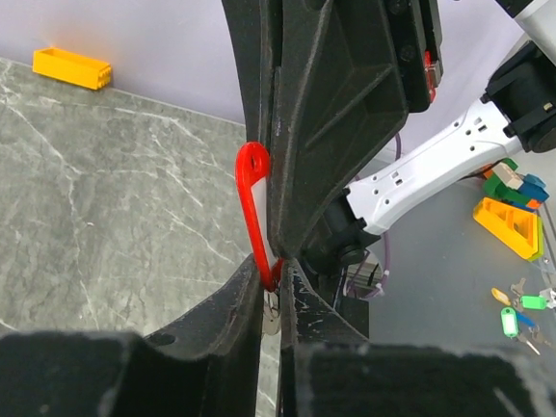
In this image, the depth of the spot at <412, 12> is roughly 14.2 cm.
In the real scene, the spot at <212, 8> and the spot at <87, 133> are separated by 26.9 cm, point to point.
The camera's distance to the spot at <535, 162> is greater than its distance to the spot at <287, 187> by 88.5 cm.
The camera depth at the spot at <212, 8> is 62.6 cm.
Behind the spot at <425, 193>, at a greater camera distance, sits the spot at <87, 133>, by 17.9 cm.
A straight line from the spot at <287, 187> to the spot at <535, 162> would be 109.9 cm long.
A string stretched from the spot at <425, 193> to the spot at <432, 327> would measure 26.9 cm.
